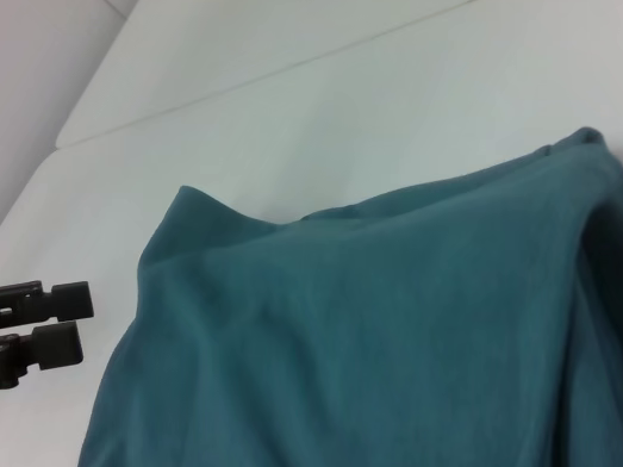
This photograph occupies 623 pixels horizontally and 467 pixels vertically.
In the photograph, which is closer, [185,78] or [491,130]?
[491,130]

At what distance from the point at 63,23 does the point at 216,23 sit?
29.0cm

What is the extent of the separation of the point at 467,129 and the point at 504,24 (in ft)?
0.224

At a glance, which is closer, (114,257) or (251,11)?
(114,257)

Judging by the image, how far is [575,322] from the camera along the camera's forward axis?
203mm

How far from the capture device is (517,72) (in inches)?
13.69

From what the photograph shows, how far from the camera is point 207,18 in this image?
2.300 feet

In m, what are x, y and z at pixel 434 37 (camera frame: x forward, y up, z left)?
(0.413, 0.110, -0.069)

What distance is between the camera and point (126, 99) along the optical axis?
0.726m

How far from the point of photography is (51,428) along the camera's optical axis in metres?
0.448

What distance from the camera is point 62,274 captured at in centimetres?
58.1

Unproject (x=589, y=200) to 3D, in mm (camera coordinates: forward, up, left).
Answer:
(216, 10, -82)

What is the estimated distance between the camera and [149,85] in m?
0.704

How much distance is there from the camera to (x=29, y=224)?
712 millimetres

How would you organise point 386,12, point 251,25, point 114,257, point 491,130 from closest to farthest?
point 491,130 → point 386,12 → point 114,257 → point 251,25

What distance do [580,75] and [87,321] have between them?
353 millimetres

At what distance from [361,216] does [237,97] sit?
247 millimetres

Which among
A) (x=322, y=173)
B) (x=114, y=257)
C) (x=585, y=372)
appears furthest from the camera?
(x=114, y=257)

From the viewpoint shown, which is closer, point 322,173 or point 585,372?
point 585,372

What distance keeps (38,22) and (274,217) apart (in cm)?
57.7

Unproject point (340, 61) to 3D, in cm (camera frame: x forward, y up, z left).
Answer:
(47.2, 11.1, -1.8)

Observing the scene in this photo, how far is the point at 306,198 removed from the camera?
0.406 m

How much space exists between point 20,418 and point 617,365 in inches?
15.97
